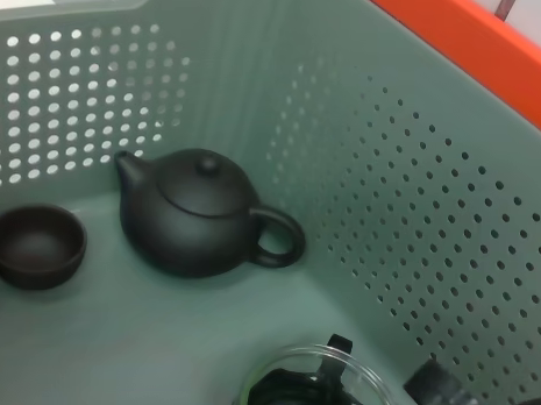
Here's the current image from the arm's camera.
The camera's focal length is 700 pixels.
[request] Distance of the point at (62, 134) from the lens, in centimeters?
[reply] 37.2 cm
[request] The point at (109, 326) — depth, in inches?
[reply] 14.4 in
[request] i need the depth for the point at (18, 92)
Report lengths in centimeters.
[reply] 33.8 cm
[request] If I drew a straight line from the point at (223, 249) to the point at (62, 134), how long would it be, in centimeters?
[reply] 10.5 cm
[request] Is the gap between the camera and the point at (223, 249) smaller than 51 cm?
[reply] yes
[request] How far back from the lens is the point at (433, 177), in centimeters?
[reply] 32.7 cm
